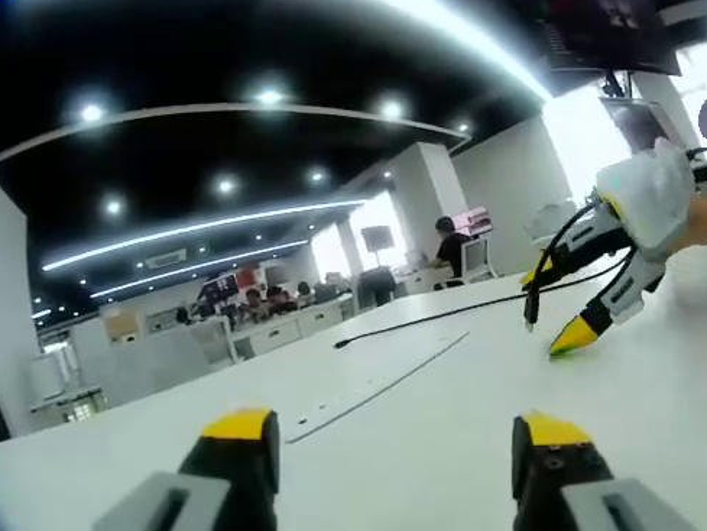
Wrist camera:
Operator: Need to know the nearer one: point [350, 310] or point [177, 268].
Robot: point [350, 310]
Operator: Need to know the nearer one: point [375, 342] or point [502, 99].
Robot: point [375, 342]
Operator: Need to know the nearer one: point [498, 135] or point [344, 316].
Robot: point [344, 316]
Operator: Tell me the distance from the camera to point [459, 261]. Measure in m. Leave out the unit.
Robot: 3.19
Operator: Determine the distance from point [502, 99] to point [177, 268]. Measure in m. Leave out the unit.
Robot: 6.64
